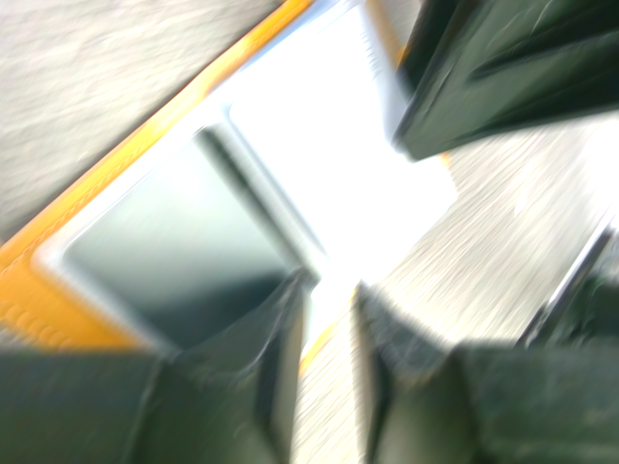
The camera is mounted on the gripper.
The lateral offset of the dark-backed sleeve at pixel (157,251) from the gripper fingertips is 5 centimetres left.
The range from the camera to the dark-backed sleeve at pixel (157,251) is 11 centimetres.
